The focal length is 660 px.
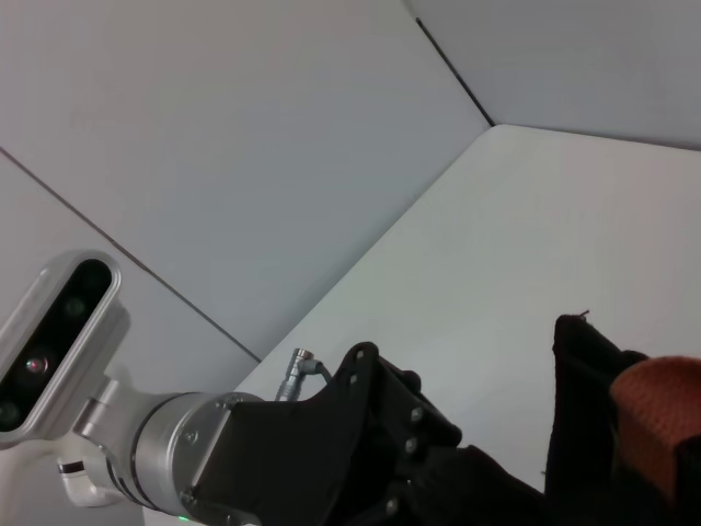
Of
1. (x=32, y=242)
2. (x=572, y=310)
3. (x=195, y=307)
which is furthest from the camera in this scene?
(x=195, y=307)

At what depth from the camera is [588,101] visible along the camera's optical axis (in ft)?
2.034

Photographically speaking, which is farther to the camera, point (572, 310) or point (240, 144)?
point (240, 144)

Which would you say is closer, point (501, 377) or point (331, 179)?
point (501, 377)

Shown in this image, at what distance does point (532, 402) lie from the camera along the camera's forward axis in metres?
0.470

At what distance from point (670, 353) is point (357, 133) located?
0.439 m

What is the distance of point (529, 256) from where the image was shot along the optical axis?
0.583 metres

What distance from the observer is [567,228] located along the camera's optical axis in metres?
0.574

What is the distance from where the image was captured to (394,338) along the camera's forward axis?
0.632 meters

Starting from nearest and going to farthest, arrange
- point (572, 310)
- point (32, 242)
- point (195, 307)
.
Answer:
1. point (572, 310)
2. point (32, 242)
3. point (195, 307)

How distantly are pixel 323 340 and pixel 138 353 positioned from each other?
0.211 metres

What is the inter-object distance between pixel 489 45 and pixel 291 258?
0.316 meters

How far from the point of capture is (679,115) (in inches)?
21.29

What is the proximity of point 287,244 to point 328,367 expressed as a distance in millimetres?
167

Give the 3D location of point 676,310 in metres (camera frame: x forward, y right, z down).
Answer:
(0.443, 0.210, 0.030)

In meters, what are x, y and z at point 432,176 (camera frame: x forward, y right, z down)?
(0.808, 0.090, -0.107)

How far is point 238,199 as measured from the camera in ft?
2.393

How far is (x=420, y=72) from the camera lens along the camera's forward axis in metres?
0.756

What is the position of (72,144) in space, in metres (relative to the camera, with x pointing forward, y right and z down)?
(0.650, -0.277, -0.117)

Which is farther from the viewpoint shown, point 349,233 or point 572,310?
point 349,233

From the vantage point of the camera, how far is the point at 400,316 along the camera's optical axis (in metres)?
0.652

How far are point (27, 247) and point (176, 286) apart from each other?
0.496 ft

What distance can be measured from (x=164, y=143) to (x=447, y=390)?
381 mm
